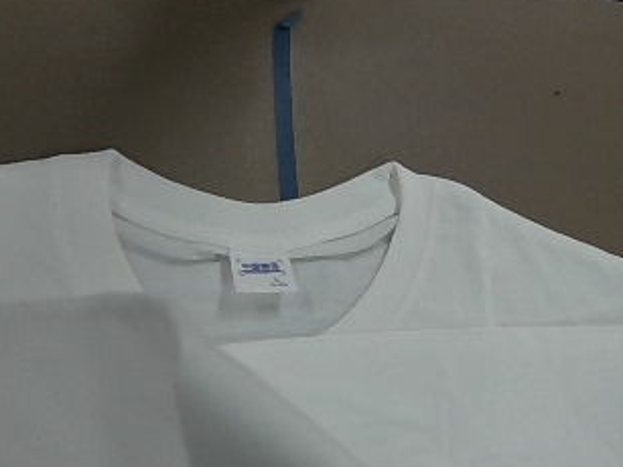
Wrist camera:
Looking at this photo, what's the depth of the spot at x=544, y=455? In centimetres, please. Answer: ~49.0cm
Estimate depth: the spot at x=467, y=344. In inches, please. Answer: ~19.6in
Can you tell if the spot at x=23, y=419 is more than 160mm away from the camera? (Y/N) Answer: Y
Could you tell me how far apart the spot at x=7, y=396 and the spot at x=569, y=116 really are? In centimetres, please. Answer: ~36.1cm
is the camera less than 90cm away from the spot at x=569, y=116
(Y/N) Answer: Y
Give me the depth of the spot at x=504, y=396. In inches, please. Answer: ~19.4in
